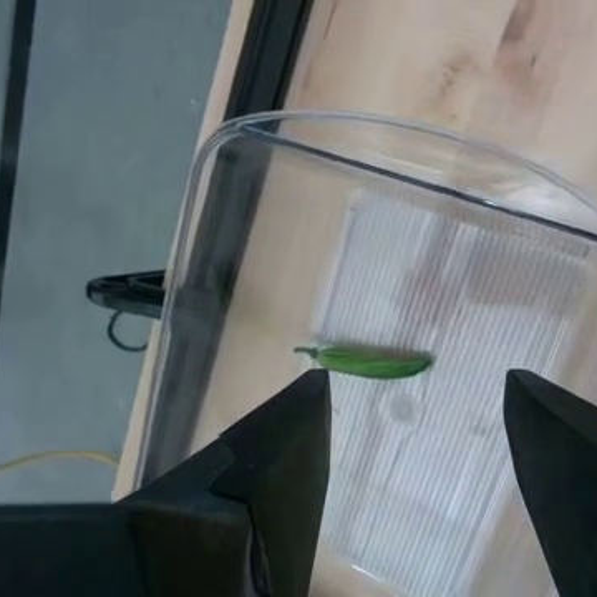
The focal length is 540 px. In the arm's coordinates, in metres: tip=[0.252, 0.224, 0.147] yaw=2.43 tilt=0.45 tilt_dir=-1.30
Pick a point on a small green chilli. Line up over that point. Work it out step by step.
Small green chilli: at (372, 364)
Going straight down, the gripper lands at: (514, 312)
Gap right in the picture ≈ -0.070 m
Gap up in the picture ≈ -0.030 m
Picture right, in the arm's axes = (cos(yaw), sin(yaw)) = (cos(2.43), sin(2.43)) = (-0.757, 0.653)
Picture up, in the arm's axes = (-sin(yaw), cos(yaw)) = (-0.653, -0.757)
Move = gap right · picture right + gap up · picture up = -0.070 · (-0.757, 0.653) + (-0.030) · (-0.653, -0.757) = (0.073, -0.023) m
Target = tip + move = (0.252, 0.224) + (0.073, -0.023) = (0.325, 0.201) m
Distance to move = √(0.073² + (-0.023)²) = 0.077 m
Lined up to begin with (within 0.02 m)? 0.077 ≥ 0.02, so no
